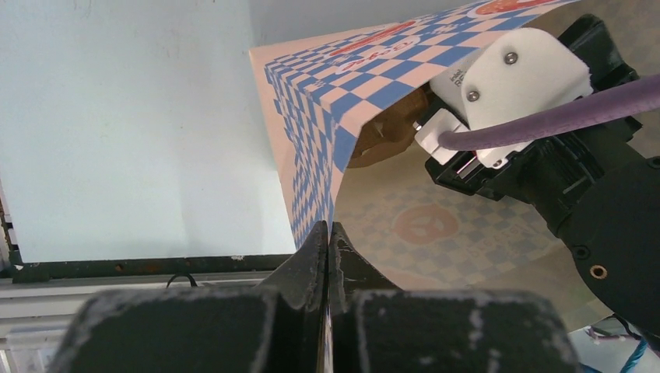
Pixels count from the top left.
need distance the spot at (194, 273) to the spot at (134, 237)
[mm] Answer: About 88 millimetres.
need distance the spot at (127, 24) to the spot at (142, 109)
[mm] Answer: About 88 millimetres.
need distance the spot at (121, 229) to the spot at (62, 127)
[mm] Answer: About 133 millimetres.
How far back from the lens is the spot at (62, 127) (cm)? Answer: About 36.9 centimetres.
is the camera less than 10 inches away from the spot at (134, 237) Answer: No.
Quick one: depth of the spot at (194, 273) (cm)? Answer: About 44.4 centimetres.
